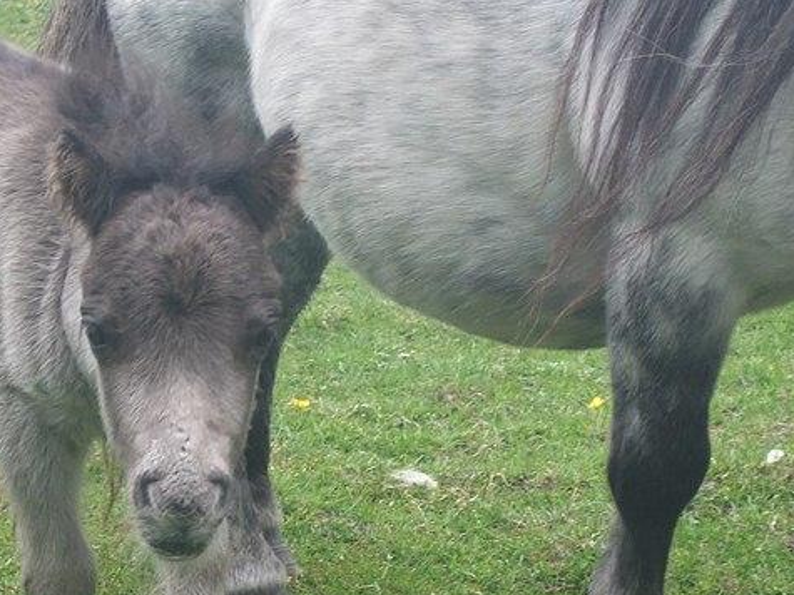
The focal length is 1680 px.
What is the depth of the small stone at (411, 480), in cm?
668.2
